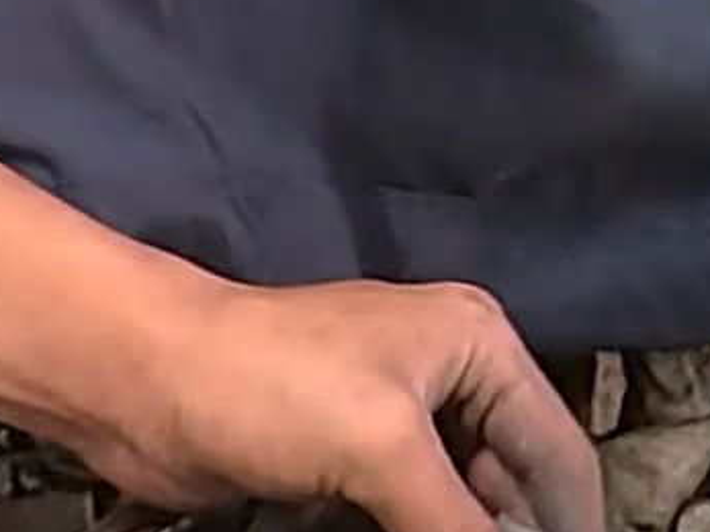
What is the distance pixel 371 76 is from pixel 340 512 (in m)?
0.128

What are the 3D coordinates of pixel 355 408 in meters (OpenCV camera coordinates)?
(0.000, 0.031, 0.332)

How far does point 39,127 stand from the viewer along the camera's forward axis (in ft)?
1.321

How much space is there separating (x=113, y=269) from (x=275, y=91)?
11.6 cm

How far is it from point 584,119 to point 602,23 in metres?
0.030

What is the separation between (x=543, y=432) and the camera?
1.186 feet

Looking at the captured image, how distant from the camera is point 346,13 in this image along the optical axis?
434 millimetres

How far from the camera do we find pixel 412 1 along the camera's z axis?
424 millimetres

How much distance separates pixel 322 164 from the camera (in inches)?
18.00

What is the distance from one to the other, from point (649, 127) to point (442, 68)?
0.062m

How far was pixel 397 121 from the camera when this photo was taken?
443mm

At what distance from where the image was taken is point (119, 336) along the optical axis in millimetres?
345

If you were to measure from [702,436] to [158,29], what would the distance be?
0.706 ft

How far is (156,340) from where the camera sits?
13.56 inches

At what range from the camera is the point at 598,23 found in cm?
40.6

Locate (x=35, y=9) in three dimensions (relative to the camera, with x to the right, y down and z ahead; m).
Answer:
(-0.082, -0.067, 0.399)

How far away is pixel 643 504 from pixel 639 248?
9.2 centimetres

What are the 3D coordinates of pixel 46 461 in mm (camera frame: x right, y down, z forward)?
(-107, 68, 534)
